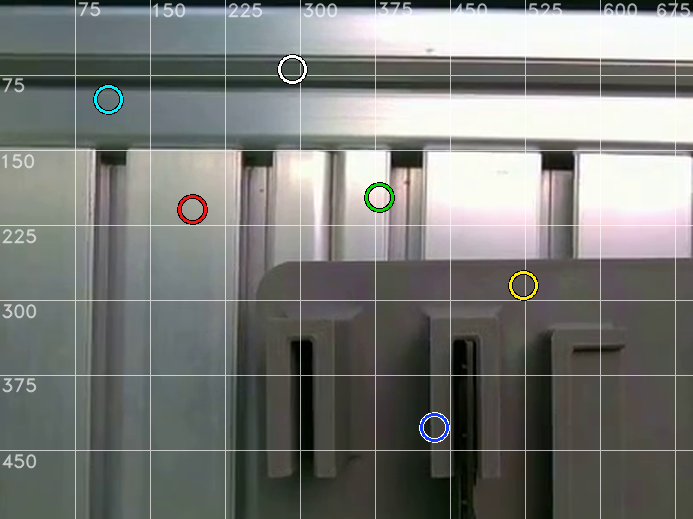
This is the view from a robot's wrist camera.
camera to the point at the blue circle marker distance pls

5.8 inches

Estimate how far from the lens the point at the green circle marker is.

7.1 inches

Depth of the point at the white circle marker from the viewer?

7.3 inches

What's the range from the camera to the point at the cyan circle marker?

7.5 inches

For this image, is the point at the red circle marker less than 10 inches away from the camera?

Yep

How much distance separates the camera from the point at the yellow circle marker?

6.5 inches

